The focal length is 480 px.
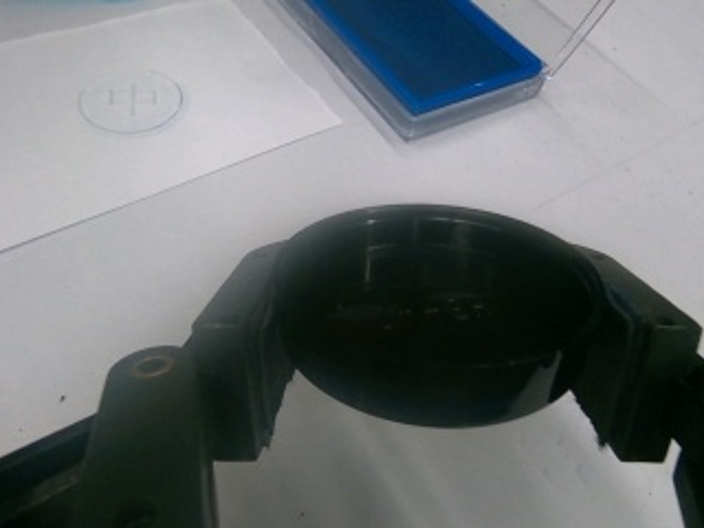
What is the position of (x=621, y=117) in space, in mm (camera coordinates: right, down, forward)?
(142, -77, 241)

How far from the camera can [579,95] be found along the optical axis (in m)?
0.247

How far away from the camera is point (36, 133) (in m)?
0.185

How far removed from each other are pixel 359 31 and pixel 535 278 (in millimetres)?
169

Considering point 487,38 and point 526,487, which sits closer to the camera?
point 526,487

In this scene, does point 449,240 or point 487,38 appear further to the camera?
point 487,38

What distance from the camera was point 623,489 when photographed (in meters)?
0.138

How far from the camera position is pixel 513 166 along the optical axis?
210 millimetres

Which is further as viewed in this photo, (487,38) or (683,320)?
(487,38)

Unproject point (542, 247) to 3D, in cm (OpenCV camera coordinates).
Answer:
(4.2, -0.4, 10.3)

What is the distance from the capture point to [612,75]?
0.860ft

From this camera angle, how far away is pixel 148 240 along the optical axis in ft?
0.543

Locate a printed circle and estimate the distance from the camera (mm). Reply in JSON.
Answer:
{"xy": [128, 102], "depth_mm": 200}

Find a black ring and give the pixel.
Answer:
(432, 315)

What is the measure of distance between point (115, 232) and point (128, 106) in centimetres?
6.3

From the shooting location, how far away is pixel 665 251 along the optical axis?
0.634 ft

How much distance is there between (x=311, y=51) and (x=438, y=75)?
6.5cm

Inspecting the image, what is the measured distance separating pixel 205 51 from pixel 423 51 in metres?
0.101

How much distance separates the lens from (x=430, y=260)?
0.384ft
